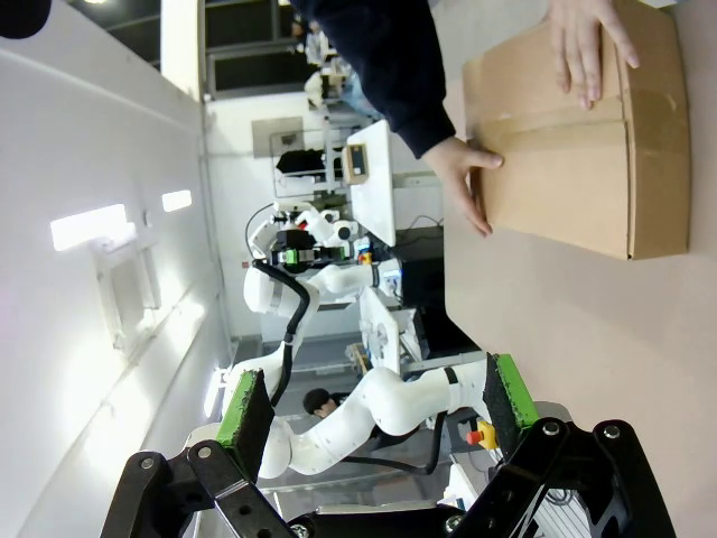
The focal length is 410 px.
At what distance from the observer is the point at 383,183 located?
6.176 ft

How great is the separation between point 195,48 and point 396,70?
19.932ft

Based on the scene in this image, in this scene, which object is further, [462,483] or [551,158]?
[462,483]

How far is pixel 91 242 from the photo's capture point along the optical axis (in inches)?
89.66

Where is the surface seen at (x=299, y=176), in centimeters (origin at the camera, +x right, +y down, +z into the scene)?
(-90.2, -152.0, 599.0)

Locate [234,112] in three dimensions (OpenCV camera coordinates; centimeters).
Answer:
(-192.1, -253.6, 575.0)

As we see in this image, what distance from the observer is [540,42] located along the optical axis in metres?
0.367

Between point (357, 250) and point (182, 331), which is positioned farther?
point (182, 331)

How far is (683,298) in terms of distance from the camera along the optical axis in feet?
1.106

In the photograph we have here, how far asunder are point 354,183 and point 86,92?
2007 mm

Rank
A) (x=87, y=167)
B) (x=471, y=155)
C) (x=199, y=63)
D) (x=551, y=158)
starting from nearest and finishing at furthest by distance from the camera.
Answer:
(x=551, y=158)
(x=471, y=155)
(x=87, y=167)
(x=199, y=63)

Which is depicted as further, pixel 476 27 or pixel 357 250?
pixel 357 250

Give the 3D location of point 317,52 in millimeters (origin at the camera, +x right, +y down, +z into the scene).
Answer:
(-551, -2953, 4788)

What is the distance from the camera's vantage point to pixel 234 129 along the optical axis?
5.788m

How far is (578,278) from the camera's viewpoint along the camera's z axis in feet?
1.738

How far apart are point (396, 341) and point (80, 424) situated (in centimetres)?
183.8

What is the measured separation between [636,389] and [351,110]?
5.717m

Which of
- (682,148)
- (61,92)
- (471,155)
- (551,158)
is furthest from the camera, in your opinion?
(61,92)

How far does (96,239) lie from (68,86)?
1050 mm

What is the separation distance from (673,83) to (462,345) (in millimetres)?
2488

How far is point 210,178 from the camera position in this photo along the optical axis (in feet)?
19.067

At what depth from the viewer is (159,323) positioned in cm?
334.2

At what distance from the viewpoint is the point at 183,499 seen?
3.74 inches
